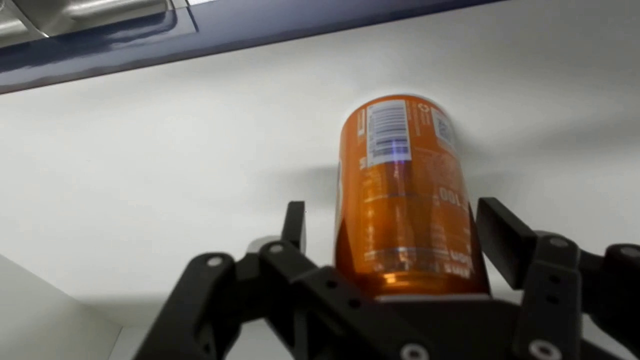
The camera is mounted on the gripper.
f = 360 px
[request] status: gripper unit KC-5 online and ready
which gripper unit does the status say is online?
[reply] unit KC-5
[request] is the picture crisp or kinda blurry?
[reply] it's a bit soft and grainy, though the main shapes are still easy to make out.
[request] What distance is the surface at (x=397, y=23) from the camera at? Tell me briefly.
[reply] 0.150 m, roughly.
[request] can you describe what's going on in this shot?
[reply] a black gripper has its two fingers on either side of an orange can with a barcode on it. behind it is a plain white surface, with a dark blue strip running across the top and something shiny and metallic in the upper left corner.
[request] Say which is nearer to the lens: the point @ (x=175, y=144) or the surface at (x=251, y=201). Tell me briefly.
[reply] Should be the point @ (x=175, y=144).
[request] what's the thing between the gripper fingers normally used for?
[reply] it's a can, normally used to hold a drink.
